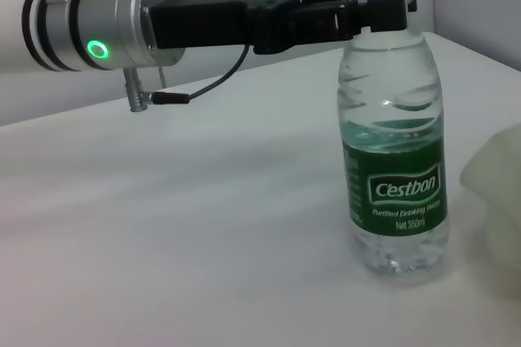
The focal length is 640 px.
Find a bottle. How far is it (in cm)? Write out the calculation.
Position in the image: (389, 91)
Edges: (384, 32), (405, 283)
Size in pixels = sqrt((405 - 384)**2 + (283 - 32)**2) = 252 px
True size ~ 15.0 cm
Depth = focal length * true size / size in pixels = 640 * 15.0 / 252 = 38.1 cm
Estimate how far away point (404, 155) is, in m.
0.35
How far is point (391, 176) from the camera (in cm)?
36.0
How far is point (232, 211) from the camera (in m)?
0.47
